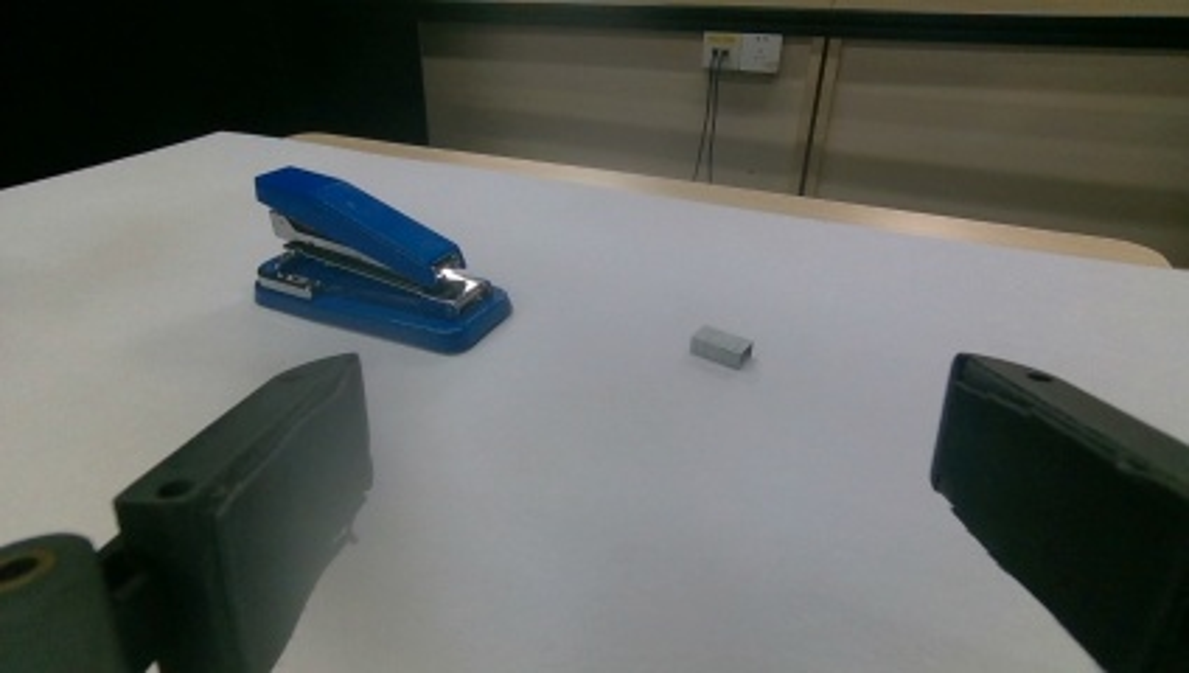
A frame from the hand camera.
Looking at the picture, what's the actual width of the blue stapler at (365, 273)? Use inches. 2.3 inches
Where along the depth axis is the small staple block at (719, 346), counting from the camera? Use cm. 26.0 centimeters
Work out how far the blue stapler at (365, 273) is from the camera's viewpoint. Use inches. 11.5 inches
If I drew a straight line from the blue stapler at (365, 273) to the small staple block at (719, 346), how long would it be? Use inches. 6.6 inches
